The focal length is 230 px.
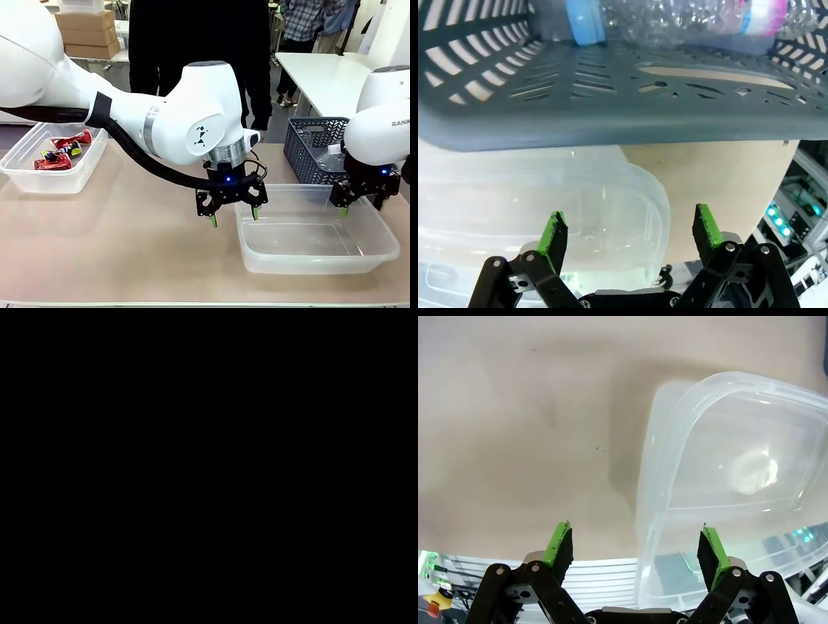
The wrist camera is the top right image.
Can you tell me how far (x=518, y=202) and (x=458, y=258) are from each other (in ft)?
0.533

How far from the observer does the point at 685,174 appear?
0.706 ft

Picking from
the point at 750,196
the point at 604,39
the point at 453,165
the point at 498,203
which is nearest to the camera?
the point at 604,39

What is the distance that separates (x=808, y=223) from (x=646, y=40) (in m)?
1.306

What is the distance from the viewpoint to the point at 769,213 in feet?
5.260

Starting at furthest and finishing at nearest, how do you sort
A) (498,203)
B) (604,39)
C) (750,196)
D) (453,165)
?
(750,196)
(498,203)
(453,165)
(604,39)

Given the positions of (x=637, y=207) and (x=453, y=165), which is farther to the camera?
(x=637, y=207)

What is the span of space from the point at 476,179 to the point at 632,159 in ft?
0.465

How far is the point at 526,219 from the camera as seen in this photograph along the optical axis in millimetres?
214

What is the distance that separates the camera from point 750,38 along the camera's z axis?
151 millimetres

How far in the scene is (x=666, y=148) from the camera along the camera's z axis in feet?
0.644

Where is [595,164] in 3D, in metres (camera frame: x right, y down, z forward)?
(-0.023, 0.005, 0.193)

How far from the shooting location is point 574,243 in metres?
0.245

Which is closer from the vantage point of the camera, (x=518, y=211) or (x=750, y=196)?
(x=518, y=211)

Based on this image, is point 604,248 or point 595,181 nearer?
point 595,181

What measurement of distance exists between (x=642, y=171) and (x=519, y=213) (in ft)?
0.415

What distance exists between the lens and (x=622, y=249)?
0.862 ft

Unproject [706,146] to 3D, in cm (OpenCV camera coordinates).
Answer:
(7.6, -1.1, 20.2)

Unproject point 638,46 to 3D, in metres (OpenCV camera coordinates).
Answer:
(0.010, -0.076, 0.144)

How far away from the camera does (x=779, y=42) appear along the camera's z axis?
5.94 inches

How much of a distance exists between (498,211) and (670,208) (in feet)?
0.579

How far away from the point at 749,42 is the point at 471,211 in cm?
30.3

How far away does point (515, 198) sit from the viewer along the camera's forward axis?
19.8 centimetres
